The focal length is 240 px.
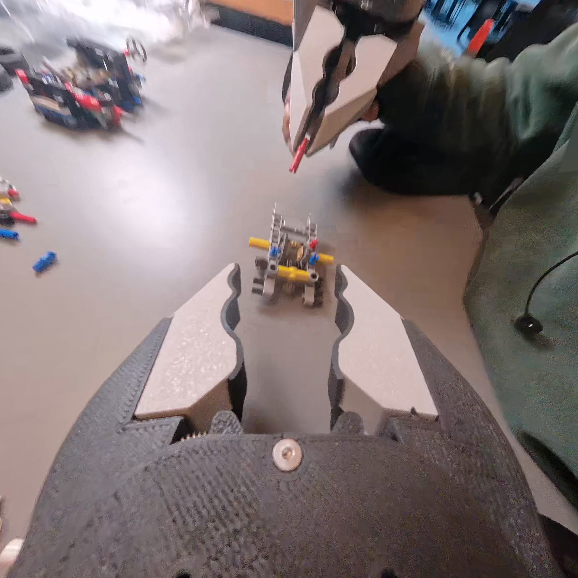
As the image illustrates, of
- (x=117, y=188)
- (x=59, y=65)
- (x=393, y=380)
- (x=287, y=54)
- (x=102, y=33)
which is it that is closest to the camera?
(x=393, y=380)

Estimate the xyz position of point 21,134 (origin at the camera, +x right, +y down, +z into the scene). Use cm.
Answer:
(-25.8, -14.9, 23.4)

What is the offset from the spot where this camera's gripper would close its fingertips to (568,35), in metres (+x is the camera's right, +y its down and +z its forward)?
(0.269, -0.231, 0.081)

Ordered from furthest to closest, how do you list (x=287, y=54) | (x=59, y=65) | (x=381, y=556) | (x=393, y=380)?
1. (x=287, y=54)
2. (x=59, y=65)
3. (x=393, y=380)
4. (x=381, y=556)

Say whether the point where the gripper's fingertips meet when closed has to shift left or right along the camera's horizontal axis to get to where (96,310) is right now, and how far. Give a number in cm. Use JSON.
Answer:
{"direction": "left", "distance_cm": 12.9}

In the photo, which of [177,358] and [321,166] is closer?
[177,358]

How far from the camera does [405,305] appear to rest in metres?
0.211

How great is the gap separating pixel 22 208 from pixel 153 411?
24.0 centimetres

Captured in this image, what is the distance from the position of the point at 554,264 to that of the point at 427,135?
191 mm

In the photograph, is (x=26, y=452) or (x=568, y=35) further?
(x=568, y=35)

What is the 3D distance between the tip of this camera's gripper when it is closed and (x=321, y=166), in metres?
0.204

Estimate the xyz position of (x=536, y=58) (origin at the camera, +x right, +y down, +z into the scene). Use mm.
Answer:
(251, -234, 246)

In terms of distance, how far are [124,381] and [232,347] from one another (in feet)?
0.102

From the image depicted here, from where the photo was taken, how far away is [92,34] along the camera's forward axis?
330mm

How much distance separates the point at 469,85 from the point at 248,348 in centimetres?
34.4

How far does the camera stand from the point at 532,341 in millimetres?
176

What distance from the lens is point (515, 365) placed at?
180 millimetres

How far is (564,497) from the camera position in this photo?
154mm

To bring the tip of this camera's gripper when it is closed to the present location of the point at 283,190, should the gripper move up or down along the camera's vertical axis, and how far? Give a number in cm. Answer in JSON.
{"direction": "up", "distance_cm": 9.2}

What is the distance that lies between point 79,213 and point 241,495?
0.809ft

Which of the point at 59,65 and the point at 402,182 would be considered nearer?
the point at 402,182

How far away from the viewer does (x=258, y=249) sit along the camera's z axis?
21.5cm

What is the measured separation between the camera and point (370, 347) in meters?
0.080

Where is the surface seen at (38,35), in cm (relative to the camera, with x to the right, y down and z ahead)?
(-33.8, -34.3, 32.7)

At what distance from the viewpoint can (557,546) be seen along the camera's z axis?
0.409 ft

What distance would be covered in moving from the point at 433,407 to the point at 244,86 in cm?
47.5

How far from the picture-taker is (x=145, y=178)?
0.770 ft
